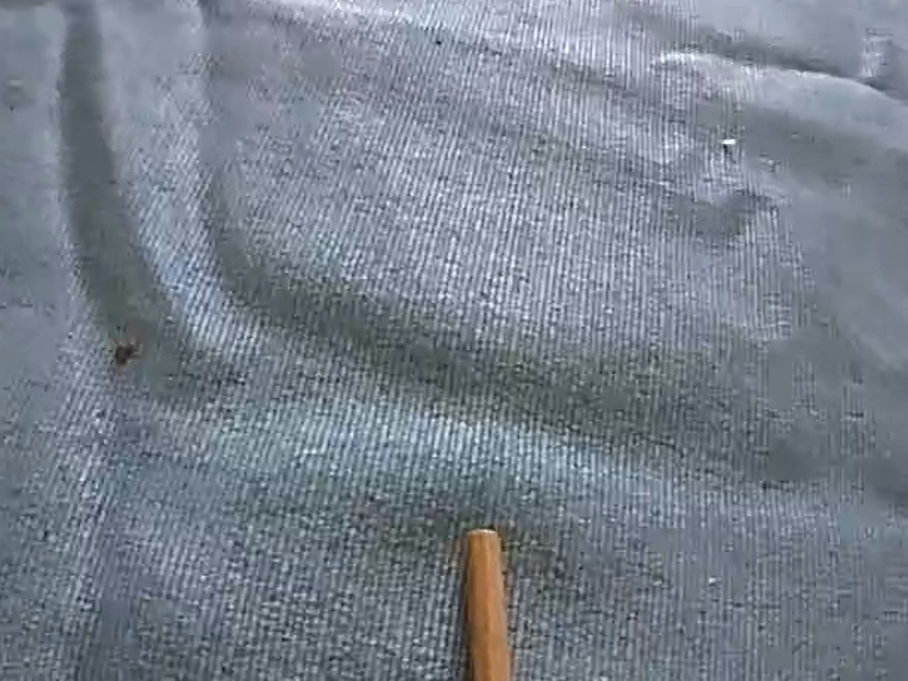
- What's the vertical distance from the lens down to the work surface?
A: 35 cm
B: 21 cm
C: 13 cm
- C: 13 cm
